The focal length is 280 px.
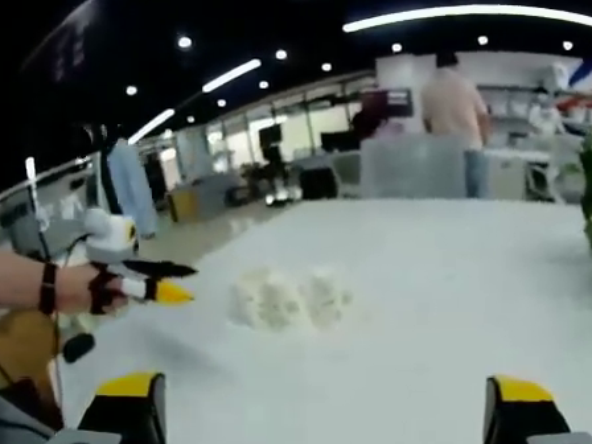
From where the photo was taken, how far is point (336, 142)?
5.176m

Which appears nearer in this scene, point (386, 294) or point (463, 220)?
point (386, 294)

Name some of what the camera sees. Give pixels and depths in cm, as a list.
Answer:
- cups [287,300]: 40.0 cm

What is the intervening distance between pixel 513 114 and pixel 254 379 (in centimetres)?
520.3

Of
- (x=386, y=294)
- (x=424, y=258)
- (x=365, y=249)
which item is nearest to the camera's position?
(x=386, y=294)

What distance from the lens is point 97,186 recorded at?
1.875ft

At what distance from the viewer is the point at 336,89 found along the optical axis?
554.4 centimetres

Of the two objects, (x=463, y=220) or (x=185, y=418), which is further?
(x=463, y=220)

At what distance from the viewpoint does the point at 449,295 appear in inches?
15.88

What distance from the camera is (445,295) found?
409mm

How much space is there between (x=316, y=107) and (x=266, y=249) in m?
5.555

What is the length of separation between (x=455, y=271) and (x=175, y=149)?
244.34 inches

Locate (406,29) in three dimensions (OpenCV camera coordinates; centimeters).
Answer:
(170.1, -328.6, 360.7)

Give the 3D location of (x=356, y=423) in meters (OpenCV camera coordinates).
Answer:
(0.058, 0.206, 0.229)

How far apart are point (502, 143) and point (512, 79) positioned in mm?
1205

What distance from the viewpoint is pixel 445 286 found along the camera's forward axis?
0.433m

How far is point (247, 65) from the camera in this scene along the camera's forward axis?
4.106m

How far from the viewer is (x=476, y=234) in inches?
23.87
